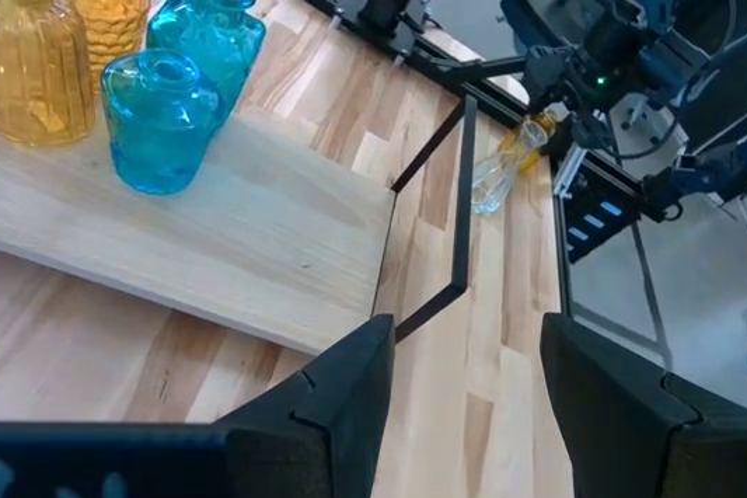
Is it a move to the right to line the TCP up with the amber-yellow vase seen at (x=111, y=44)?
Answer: nope
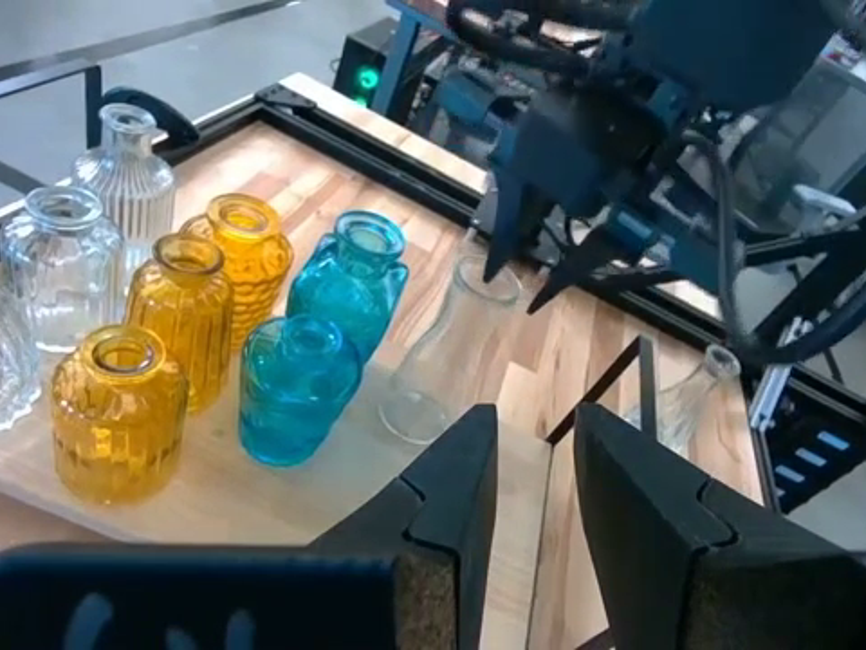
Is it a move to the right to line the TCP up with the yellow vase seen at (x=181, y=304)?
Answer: nope
